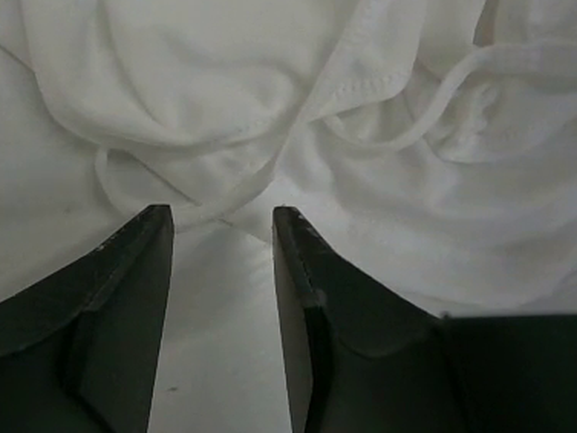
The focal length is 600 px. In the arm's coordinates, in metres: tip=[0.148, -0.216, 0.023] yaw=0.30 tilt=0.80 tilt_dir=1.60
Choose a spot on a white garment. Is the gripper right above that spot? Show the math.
White garment: at (414, 8)
Spot straight below the gripper: (205, 207)
Gap right in the image ≈ 0.048 m
Gap up in the image ≈ 0.052 m
Image right, in the arm's axes = (cos(yaw), sin(yaw)) = (cos(0.30), sin(0.30)) = (0.955, 0.296)
Image up, in the arm's axes = (-sin(yaw), cos(yaw)) = (-0.296, 0.955)
Move = gap right × image right + gap up × image up = 0.048 × (0.955, 0.296) + 0.052 × (-0.296, 0.955) = (0.030, 0.064) m
Target = tip + move = (0.148, -0.216) + (0.030, 0.064) = (0.178, -0.152) m
Distance to move = √(0.030² + 0.064²) = 0.071 m
Lined up (within 0.02 m)? 0.071 ≥ 0.02, so no
